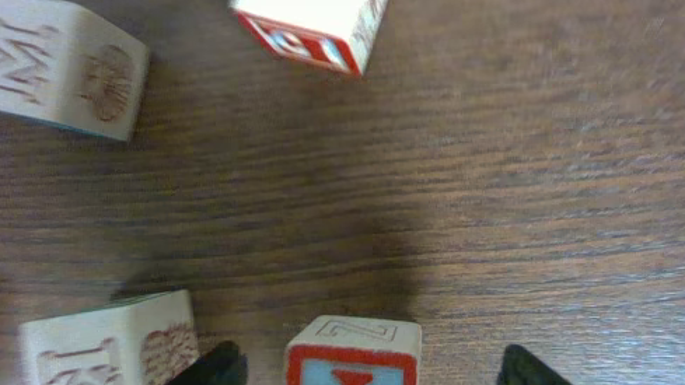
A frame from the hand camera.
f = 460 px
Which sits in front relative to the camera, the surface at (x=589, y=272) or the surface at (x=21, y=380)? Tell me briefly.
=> The surface at (x=589, y=272) is closer to the camera.
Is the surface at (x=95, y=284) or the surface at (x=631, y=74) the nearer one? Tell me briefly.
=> The surface at (x=631, y=74), it seems.
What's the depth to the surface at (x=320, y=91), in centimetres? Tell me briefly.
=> Depth: 13.8 cm.
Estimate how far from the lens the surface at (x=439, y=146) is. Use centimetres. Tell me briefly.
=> The surface at (x=439, y=146) sits about 13.0 cm away.
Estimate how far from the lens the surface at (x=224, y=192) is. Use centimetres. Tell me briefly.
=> Looks like 14.1 cm.
